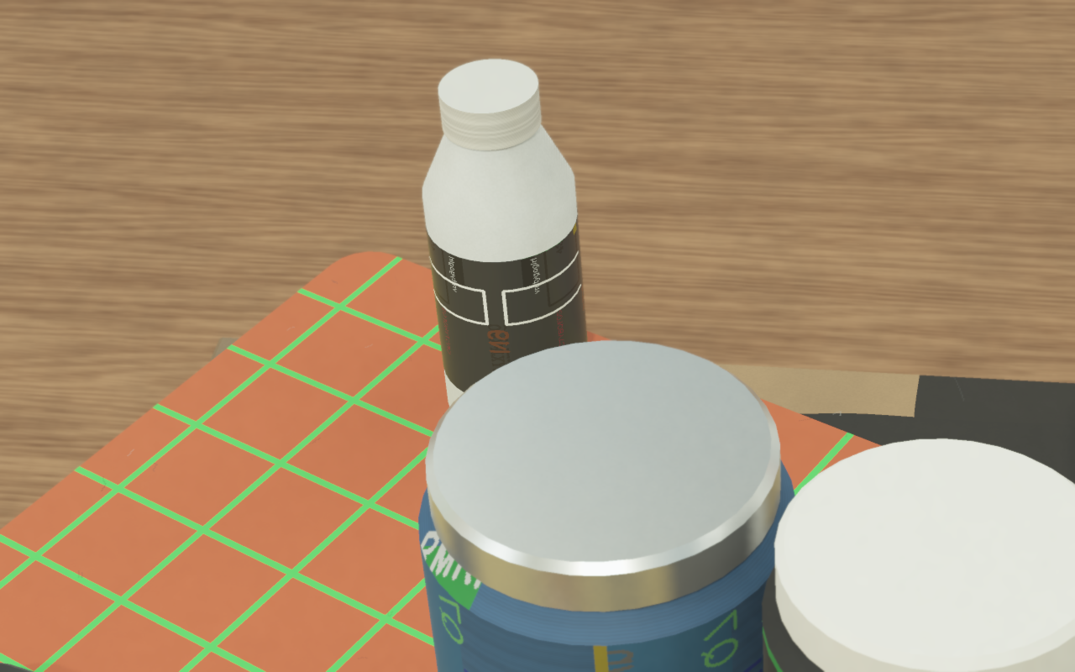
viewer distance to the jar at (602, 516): 54.8 cm
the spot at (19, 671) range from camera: 71.1 cm
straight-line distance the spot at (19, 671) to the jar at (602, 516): 23.8 cm
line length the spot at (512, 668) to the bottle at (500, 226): 21.0 cm
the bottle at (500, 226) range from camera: 73.7 cm
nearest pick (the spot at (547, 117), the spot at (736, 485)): the spot at (736, 485)
